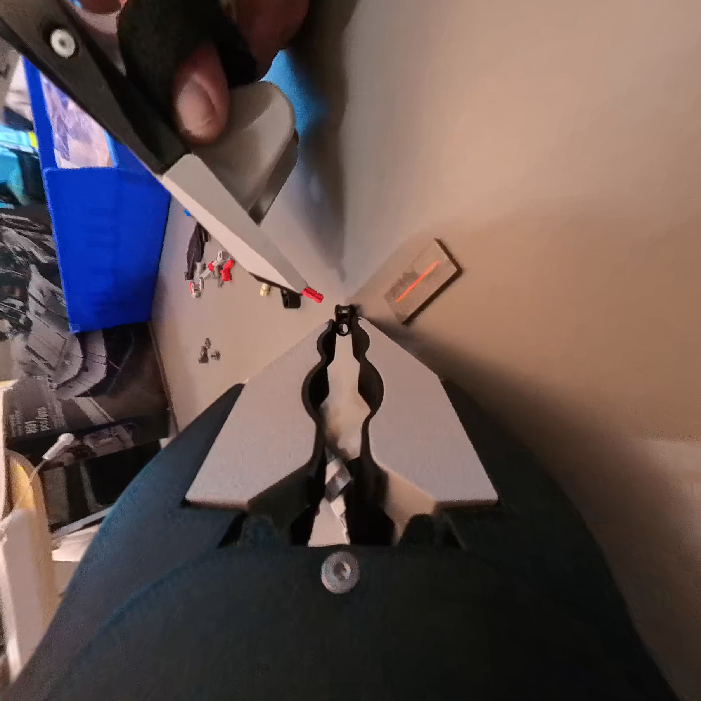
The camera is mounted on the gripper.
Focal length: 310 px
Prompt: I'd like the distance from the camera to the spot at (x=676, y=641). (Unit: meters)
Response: 0.082 m

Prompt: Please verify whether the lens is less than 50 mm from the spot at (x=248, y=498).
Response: no

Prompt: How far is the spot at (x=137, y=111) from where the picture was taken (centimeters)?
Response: 10.2 cm

